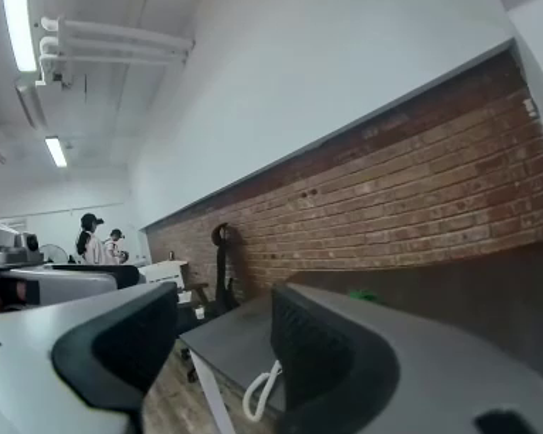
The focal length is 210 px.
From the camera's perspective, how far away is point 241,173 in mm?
1402

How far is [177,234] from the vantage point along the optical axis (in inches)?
110.97

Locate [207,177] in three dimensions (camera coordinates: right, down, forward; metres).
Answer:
(-0.529, -0.323, 1.712)

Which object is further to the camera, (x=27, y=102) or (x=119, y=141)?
(x=119, y=141)

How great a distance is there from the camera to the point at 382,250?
1.016 meters

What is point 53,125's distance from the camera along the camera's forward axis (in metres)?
1.702

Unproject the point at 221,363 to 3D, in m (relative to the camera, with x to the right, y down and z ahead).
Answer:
(-0.128, 0.449, 0.590)

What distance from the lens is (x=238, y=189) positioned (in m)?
1.674

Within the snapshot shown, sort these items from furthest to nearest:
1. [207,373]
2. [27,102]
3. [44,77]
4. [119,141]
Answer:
[119,141] > [27,102] > [44,77] > [207,373]

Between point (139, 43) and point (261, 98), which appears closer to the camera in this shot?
point (261, 98)

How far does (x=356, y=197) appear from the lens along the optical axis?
41.60 inches

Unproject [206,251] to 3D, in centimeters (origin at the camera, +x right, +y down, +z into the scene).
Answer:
(-69.7, 39.4, 227.4)

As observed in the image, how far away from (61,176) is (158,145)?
10.281 ft

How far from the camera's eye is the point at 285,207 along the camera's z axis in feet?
4.528

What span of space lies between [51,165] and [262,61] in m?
5.138

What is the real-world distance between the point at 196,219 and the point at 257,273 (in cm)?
103.4

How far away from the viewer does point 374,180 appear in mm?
975

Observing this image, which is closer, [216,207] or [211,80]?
[211,80]

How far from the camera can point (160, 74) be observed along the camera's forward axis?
6.621 feet

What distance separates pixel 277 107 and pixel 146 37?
137.2 centimetres

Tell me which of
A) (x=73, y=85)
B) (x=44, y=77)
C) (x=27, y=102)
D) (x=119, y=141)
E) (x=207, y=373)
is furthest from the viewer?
(x=119, y=141)

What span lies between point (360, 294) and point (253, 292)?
4.103ft

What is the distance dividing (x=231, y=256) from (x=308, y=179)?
1.064 meters
